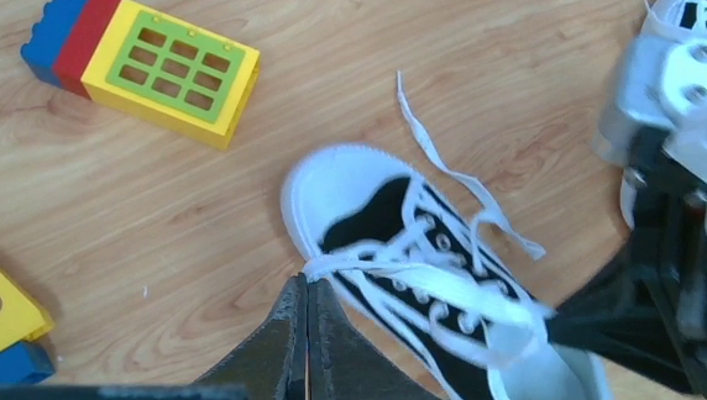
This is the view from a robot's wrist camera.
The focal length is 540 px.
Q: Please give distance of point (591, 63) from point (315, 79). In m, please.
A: About 0.229 m
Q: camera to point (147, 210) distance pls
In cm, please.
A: About 34.4 cm
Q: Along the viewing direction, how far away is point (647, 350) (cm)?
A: About 25.8 cm
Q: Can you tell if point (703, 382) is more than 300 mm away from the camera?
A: Nope
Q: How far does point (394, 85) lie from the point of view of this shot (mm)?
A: About 407 mm
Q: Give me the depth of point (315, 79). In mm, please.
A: About 394 mm
